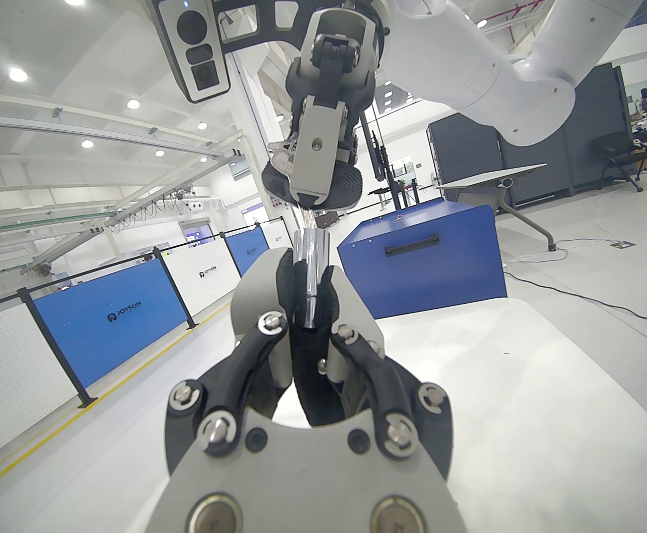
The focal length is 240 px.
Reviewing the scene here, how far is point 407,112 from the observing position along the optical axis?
5.631 metres

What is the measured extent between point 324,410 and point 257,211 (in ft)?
23.287

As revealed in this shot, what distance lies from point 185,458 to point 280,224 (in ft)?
22.308

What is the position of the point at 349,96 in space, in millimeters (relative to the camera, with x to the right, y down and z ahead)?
(22, -96, 130)

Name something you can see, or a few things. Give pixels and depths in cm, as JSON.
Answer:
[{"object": "lock", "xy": [309, 283], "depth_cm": 11.8}, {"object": "blue cabinet", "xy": [424, 253], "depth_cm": 65.4}]

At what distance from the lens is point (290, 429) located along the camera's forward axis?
0.061 m

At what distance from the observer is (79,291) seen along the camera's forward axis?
2450 mm

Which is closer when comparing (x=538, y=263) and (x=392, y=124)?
(x=538, y=263)

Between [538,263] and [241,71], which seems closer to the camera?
[538,263]

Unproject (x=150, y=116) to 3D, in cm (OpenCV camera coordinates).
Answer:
(-324.4, -314.9, 472.5)

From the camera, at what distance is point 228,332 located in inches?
108.78

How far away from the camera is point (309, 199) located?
0.419 ft

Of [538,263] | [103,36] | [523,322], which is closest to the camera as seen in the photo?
[523,322]

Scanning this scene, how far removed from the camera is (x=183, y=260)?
366.5cm

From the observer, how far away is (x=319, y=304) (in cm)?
11.4

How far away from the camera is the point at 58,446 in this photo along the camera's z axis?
1599mm

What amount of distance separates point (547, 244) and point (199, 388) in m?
3.056

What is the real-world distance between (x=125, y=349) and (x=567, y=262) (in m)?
4.322
